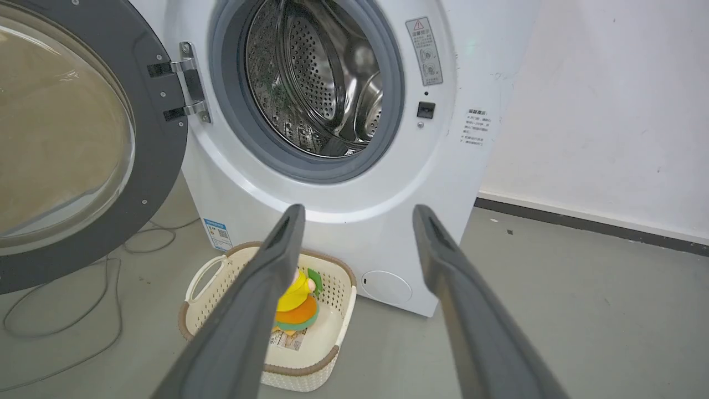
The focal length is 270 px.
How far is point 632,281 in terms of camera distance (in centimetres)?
74.1

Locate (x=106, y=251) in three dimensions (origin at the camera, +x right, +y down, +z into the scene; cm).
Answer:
(-43.0, 9.2, 45.2)

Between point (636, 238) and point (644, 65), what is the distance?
22.21 inches

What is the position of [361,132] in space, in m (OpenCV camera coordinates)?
(0.024, -0.211, 0.863)

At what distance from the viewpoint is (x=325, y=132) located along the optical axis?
884 mm

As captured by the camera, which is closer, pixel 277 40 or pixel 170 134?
pixel 170 134

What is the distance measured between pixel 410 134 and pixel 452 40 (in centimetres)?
13.7

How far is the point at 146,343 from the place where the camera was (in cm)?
58.2

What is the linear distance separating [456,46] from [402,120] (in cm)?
12.3

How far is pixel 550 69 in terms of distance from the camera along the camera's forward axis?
0.71 m

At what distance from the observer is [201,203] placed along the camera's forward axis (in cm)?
66.8

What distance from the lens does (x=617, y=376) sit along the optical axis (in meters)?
0.54

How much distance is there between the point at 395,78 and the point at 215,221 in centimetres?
57.1

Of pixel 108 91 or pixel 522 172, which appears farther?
pixel 522 172

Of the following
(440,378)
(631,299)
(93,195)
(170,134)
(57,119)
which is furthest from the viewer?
(631,299)

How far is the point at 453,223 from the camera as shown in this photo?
45.6cm

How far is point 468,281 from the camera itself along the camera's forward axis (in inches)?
3.01

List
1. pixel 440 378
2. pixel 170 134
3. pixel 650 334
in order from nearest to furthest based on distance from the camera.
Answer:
pixel 170 134
pixel 440 378
pixel 650 334

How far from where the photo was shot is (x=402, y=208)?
472mm

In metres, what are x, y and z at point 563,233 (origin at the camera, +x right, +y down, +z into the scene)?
(0.708, 0.119, 0.901)

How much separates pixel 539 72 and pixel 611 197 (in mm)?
465

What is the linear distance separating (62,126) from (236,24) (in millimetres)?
282
